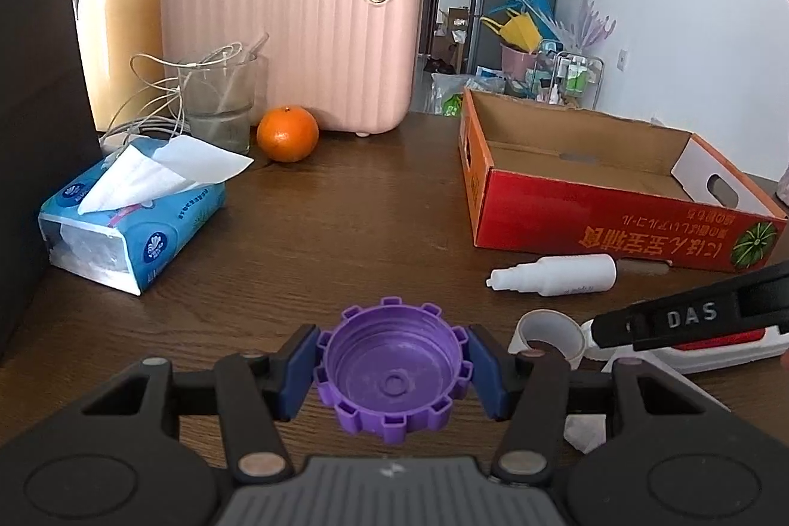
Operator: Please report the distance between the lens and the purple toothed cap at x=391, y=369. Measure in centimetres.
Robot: 14.5 cm.
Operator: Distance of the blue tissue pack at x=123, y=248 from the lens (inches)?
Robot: 9.7 in.
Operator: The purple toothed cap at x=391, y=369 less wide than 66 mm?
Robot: Yes.
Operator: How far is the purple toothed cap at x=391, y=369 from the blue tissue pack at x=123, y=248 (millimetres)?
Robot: 201 mm.
